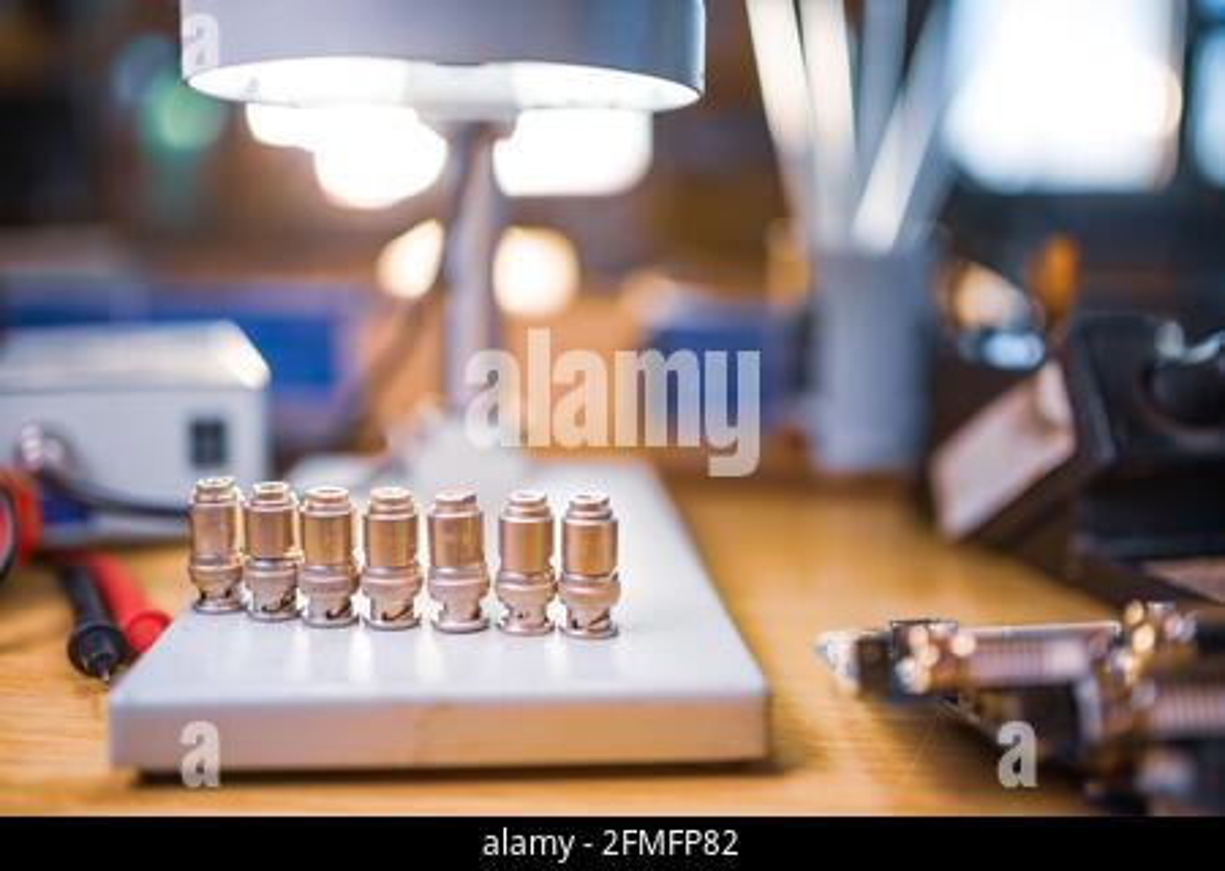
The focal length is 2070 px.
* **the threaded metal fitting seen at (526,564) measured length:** 2.9 cm
